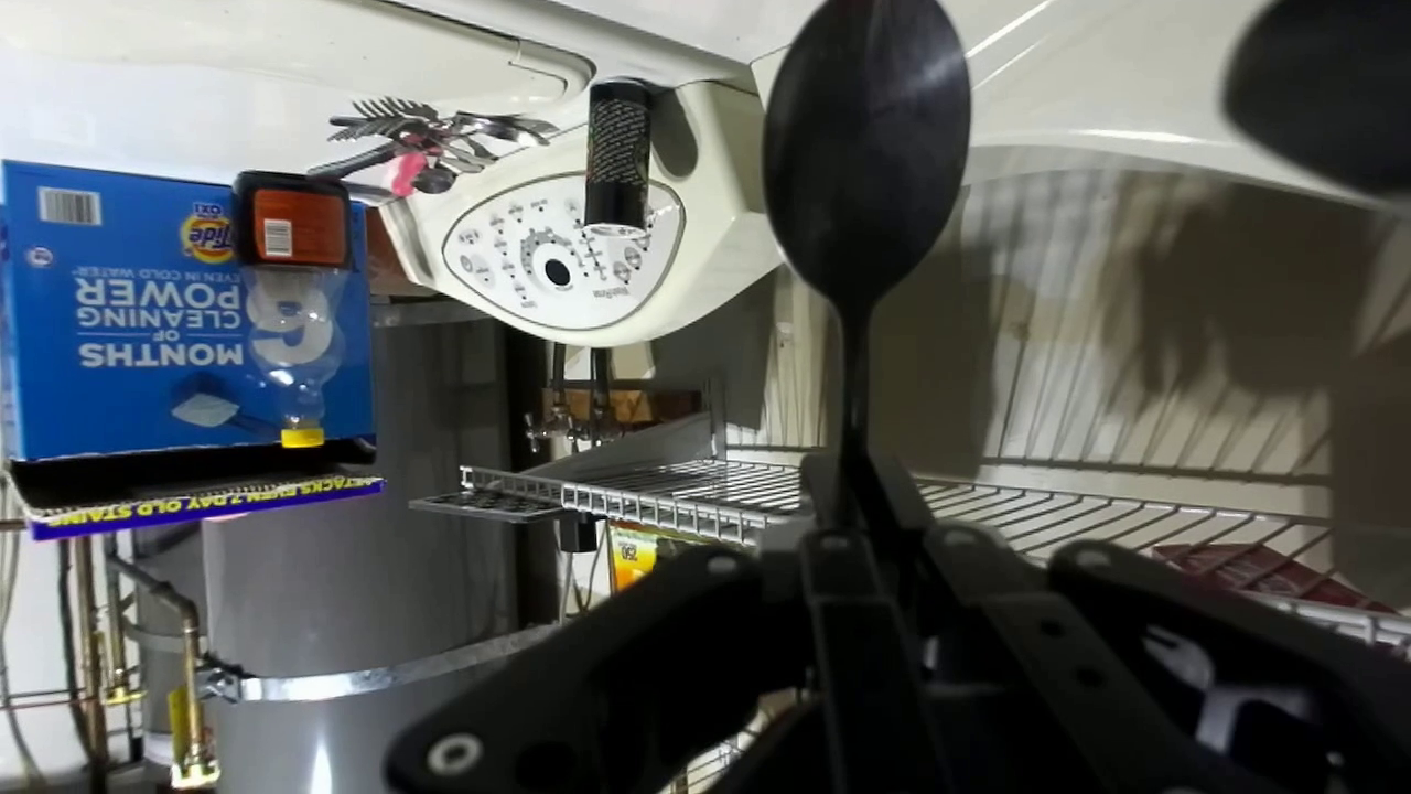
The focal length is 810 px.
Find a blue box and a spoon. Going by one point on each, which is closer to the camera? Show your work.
Blue box: at (139, 382), depth ≈ 71.0 cm
Spoon: at (869, 103), depth ≈ 14.5 cm
Comparison: 14.5 < 71.0
Answer: spoon
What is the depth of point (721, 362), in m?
1.066
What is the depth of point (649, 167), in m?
0.527
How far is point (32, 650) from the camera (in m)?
1.764
